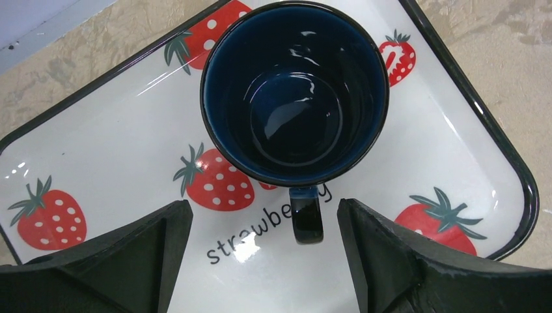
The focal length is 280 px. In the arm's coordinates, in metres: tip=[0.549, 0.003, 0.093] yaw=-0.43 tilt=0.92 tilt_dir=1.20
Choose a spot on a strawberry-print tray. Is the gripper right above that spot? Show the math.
Strawberry-print tray: pixel (110, 154)
Where the gripper would land: (276, 199)
Gap right in the image ≈ -0.133 m
Gap up in the image ≈ 0.035 m
Image right, in the arm's axes = (cos(yaw), sin(yaw)) = (cos(-0.43), sin(-0.43)) = (0.909, -0.417)
Image up, in the arm's axes = (-sin(yaw), cos(yaw)) = (0.417, 0.909)
Move = gap right × image right + gap up × image up = -0.133 × (0.909, -0.417) + 0.035 × (0.417, 0.909) = (-0.106, 0.087) m
Goal = tip + move = (0.549, 0.003) + (-0.106, 0.087) = (0.443, 0.090) m
Length of the move = √((-0.106)² + 0.087²) = 0.137 m
Lined up (within 0.02 m)? 0.137 ≥ 0.02, so no
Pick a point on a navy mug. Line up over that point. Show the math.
Navy mug: pixel (295, 81)
Where the gripper would land: (276, 199)
Gap right in the image ≈ 0.016 m
Gap up in the image ≈ 0.084 m
Image right, in the arm's axes = (cos(yaw), sin(yaw)) = (cos(-0.43), sin(-0.43)) = (0.909, -0.417)
Image up, in the arm's axes = (-sin(yaw), cos(yaw)) = (0.417, 0.909)
Move = gap right × image right + gap up × image up = 0.016 × (0.909, -0.417) + 0.084 × (0.417, 0.909) = (0.050, 0.070) m
Goal = tip + move = (0.549, 0.003) + (0.050, 0.070) = (0.599, 0.073) m
Length of the move = √(0.050² + 0.070²) = 0.086 m
Lined up before the move (within 0.02 m)? 0.086 ≥ 0.02, so no
